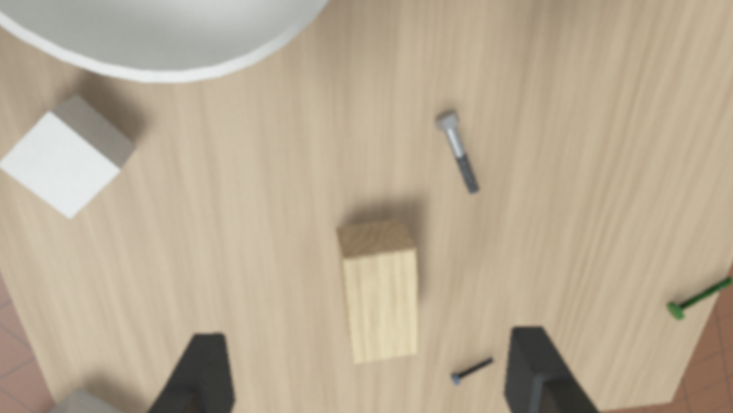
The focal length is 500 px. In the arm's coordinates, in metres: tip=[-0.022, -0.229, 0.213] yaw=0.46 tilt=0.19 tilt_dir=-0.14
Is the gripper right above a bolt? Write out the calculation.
Bolt: at (457, 148)
Going straight down, the gripper lands at: (320, 173)
Error right in the image ≈ 0.061 m
Error up in the image ≈ 0.010 m
Image right, in the arm's axes = (cos(yaw), sin(yaw)) = (cos(0.46), sin(0.46)) = (0.896, 0.444)
Image up, in the arm's axes = (-sin(yaw), cos(yaw)) = (-0.444, 0.896)
Move = error right × image right + error up × image up = 0.061 × (0.896, 0.444) + 0.010 × (-0.444, 0.896) = (0.050, 0.036) m
Target = tip + move = (-0.022, -0.229) + (0.050, 0.036) = (0.028, -0.193) m
Distance to move = √(0.050² + 0.036²) = 0.062 m
Lined up (within 0.02 m)? 0.062 ≥ 0.02, so no
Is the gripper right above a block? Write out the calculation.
Block: at (379, 290)
Going straight down, the gripper lands at: (320, 173)
Error right in the image ≈ 0.021 m
Error up in the image ≈ -0.044 m
Image right, in the arm's axes = (cos(yaw), sin(yaw)) = (cos(0.46), sin(0.46)) = (0.896, 0.444)
Image up, in the arm's axes = (-sin(yaw), cos(yaw)) = (-0.444, 0.896)
Move = error right × image right + error up × image up = 0.021 × (0.896, 0.444) + (-0.044) × (-0.444, 0.896) = (0.038, -0.030) m
Target = tip + move = (-0.022, -0.229) + (0.038, -0.030) = (0.016, -0.259) m
Distance to move = √(0.038² + (-0.030)²) = 0.048 m
Lined up (within 0.02 m)? 0.048 ≥ 0.02, so no
